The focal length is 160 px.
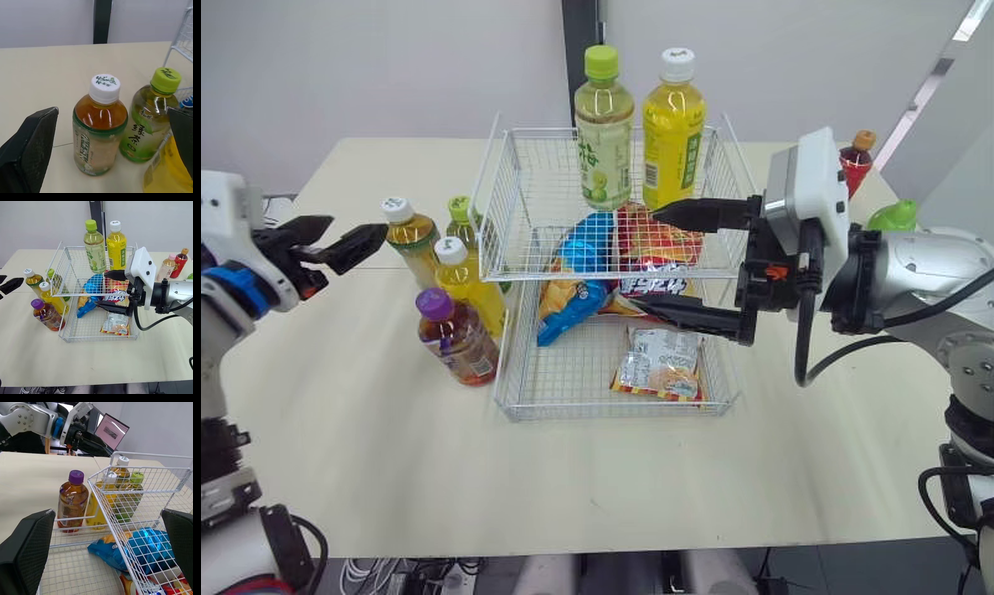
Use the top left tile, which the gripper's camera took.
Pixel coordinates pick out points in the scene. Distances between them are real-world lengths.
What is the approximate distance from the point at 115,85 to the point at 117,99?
0.017 meters

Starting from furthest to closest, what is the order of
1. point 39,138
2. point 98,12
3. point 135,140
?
1. point 98,12
2. point 135,140
3. point 39,138

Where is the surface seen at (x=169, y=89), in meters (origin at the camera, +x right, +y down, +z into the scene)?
(0.081, -0.008, 0.174)

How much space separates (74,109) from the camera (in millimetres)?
183

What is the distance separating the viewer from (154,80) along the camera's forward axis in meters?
0.180

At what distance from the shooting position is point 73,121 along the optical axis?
18.1 centimetres

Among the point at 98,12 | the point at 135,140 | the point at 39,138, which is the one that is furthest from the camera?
the point at 98,12

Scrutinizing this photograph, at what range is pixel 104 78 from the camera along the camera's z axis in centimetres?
16.1

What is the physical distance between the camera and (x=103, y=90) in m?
0.150

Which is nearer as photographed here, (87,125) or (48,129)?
(48,129)

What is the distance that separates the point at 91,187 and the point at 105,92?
0.491ft

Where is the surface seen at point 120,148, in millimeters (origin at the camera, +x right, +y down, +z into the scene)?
(40, 86, 261)

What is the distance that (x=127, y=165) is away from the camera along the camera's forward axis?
0.822 ft

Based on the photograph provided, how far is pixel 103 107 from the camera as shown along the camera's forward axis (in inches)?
6.45

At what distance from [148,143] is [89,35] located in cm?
62.9

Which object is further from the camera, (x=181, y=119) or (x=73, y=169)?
(x=73, y=169)

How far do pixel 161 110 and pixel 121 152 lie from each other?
11.6 centimetres

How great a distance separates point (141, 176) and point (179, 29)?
8.80 inches

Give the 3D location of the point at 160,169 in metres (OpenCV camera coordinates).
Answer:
(0.071, 0.081, 0.174)

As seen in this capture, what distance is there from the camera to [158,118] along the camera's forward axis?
186 mm

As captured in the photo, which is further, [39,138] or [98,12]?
[98,12]

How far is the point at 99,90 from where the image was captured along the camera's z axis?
151 mm

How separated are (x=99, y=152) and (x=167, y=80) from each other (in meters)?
0.112
